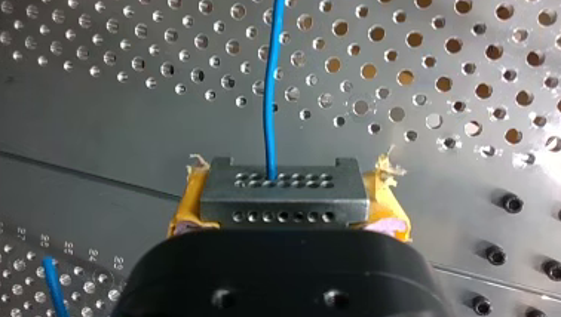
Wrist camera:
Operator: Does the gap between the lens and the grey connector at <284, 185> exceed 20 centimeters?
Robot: no
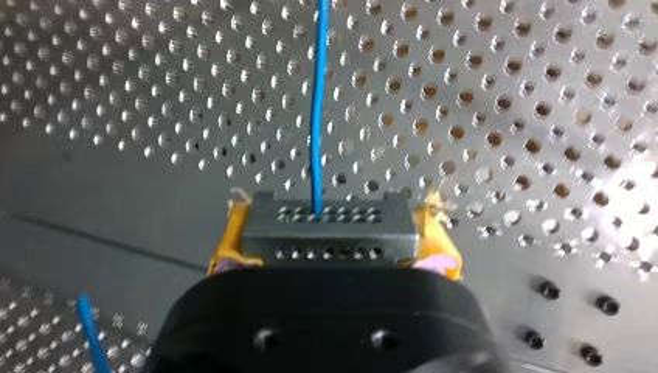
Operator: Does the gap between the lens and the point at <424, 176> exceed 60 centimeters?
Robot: no
